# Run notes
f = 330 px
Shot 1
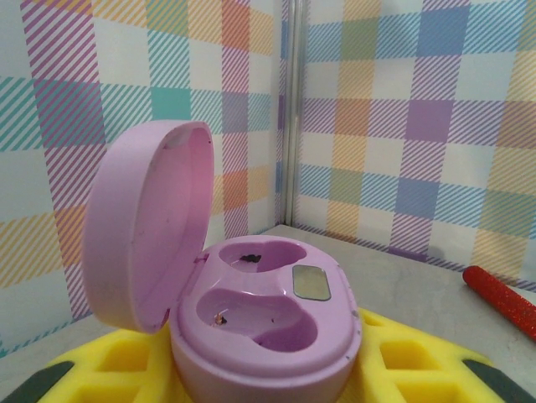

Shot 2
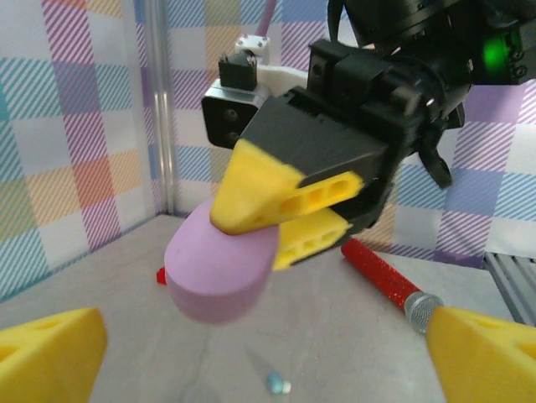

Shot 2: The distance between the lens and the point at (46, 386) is 68 mm.
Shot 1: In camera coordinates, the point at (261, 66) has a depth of 779 mm.
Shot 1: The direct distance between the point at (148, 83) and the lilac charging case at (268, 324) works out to 560 mm.
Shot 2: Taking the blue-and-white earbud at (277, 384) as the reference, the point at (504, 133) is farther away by 238 mm.
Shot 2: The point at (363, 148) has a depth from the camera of 135 mm.
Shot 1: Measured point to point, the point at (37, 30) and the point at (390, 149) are 699 mm apart.
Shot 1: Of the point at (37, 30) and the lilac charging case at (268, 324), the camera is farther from the point at (37, 30).
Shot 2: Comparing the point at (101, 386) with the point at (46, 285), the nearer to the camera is the point at (101, 386).
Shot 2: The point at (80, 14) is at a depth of 579 mm.
